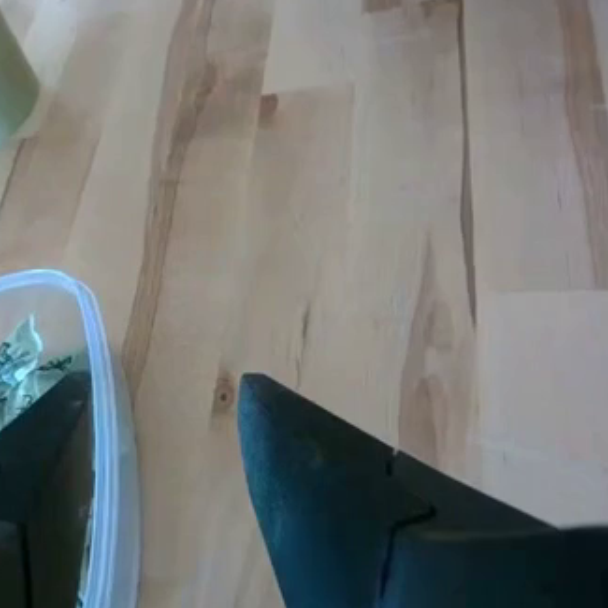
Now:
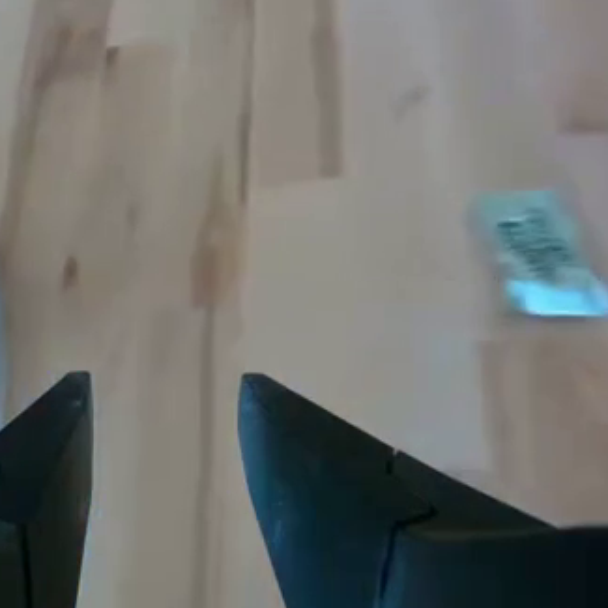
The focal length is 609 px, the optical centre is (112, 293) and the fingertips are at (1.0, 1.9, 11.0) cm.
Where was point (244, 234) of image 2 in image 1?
[475, 361]
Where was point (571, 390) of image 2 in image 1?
out of view
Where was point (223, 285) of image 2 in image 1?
[451, 434]
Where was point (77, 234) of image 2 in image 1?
[231, 345]
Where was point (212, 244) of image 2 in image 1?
[430, 373]
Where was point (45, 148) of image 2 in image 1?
[187, 224]
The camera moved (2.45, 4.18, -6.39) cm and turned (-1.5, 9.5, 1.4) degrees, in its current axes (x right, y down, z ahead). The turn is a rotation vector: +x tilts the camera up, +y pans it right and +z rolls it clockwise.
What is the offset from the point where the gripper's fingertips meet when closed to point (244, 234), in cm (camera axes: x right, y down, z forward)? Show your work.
Match in image 1: (475, 361)
Lens distortion: small
Corrected for the turn = (475, 361) rotated by (1.5, -9.5, -1.4) degrees = (350, 333)
Shift in x = 350 - 244 = 106 px
Pixels from centre = 350 - 112 = 238 px
Depth = (focal length * move right - pixels from centre * move ahead) / shift = (609 * 2.45 - 238 * (-6.39)) / 106 = (1492.05 - (-1520.82)) / 106 = 3012.87 / 106 = 28.4 cm
Right of the camera = (x - centre x) * depth / focal length = (244 - 112) * 28.4 / 609 = 6.2 cm
Down from the camera = (y - centre y) * depth / focal length = (234 - 293) * 28.4 / 609 = -2.8 cm
Offset = (right, down, depth) - fingertips = (6.2, -2.8, 28.4) - (1.0, 1.9, 11.0) = (5.2, -4.7, 17.4) cm
If I closed now, would that point be between the fingertips? no
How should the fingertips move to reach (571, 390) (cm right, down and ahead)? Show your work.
Match in image 1: out of view, so can't triangulate
Estimated depth ~ 20.8 cm
Right of the camera ~ 15.9 cm
Down from the camera ~ 3.3 cm
Offset = (right, down, depth) - fingertips = (15.9, 3.3, 20.8) - (1.0, 1.9, 11.0) = (14.9, 1.4, 9.8) cm
If I closed now, would that point be between the fingertips? no
